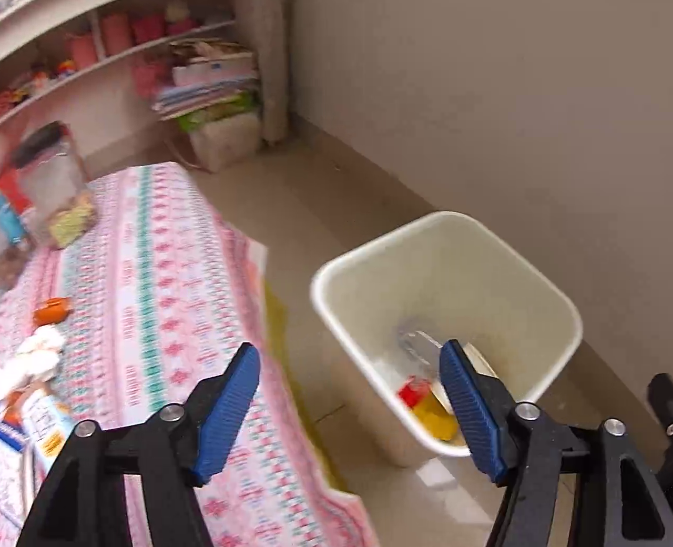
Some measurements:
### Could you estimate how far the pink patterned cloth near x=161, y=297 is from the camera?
The pink patterned cloth near x=161, y=297 is at a depth of 0.297 m.

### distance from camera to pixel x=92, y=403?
From the lens, pixel x=92, y=403 is about 0.218 m away.

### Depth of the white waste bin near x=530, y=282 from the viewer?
The camera depth at the white waste bin near x=530, y=282 is 0.312 m.

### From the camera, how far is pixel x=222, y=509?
The z-distance from the camera to pixel x=222, y=509 is 0.173 m.

